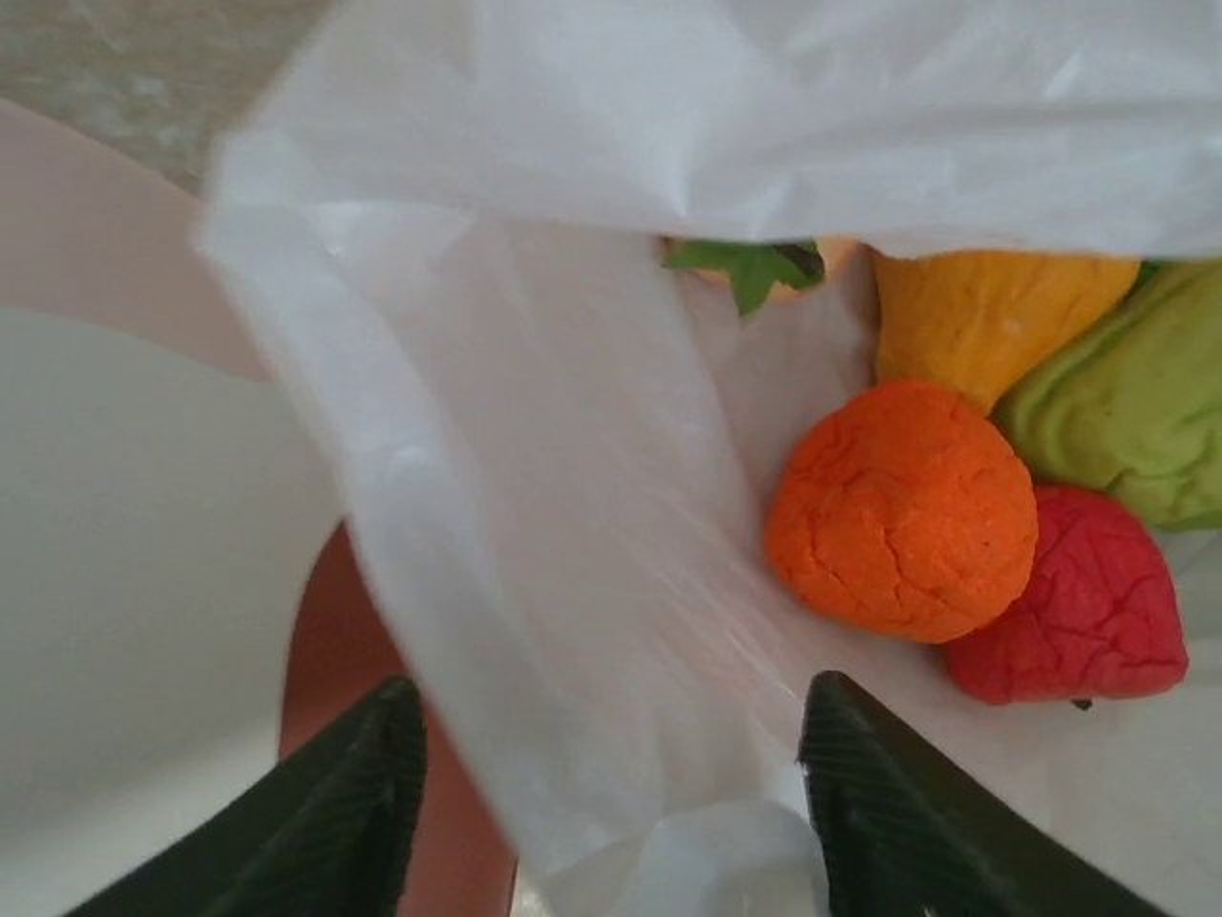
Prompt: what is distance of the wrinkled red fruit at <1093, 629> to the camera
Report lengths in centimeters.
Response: 17.9 cm

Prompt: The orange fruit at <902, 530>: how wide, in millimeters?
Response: 59 mm

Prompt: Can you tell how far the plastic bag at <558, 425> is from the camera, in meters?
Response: 0.178 m

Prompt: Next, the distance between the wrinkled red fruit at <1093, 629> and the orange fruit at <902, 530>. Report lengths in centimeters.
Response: 6.4 cm

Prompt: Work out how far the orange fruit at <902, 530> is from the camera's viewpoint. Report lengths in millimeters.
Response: 160 mm

